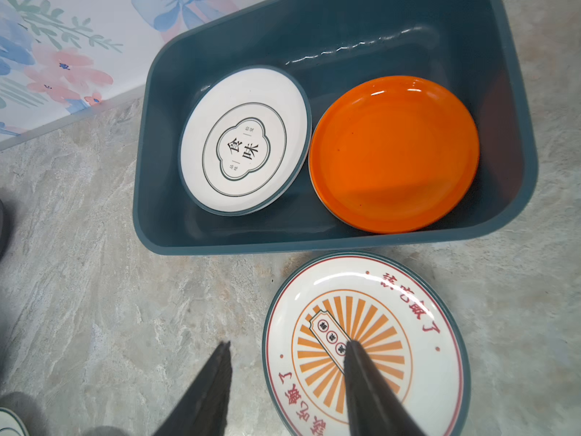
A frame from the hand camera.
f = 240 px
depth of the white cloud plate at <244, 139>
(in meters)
0.301 m.

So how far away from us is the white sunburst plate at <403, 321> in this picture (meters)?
0.232 m.

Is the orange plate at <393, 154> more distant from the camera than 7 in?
Yes.

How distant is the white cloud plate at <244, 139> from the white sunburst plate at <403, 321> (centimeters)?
25.4 cm.

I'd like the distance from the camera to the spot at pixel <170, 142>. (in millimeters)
312 mm.

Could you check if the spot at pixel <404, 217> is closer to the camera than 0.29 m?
Yes.

